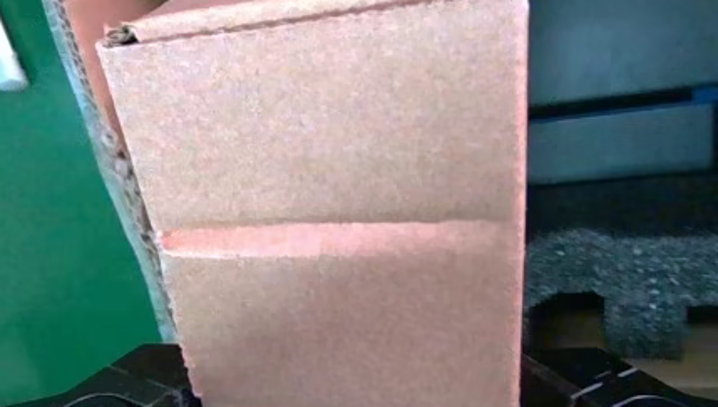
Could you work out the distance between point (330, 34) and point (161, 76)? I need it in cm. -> 2.5 centimeters
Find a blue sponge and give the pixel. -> I don't see a blue sponge.
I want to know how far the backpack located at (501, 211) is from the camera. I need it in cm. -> I can't spot any backpack.
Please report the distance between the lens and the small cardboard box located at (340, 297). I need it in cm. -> 11.5 centimeters
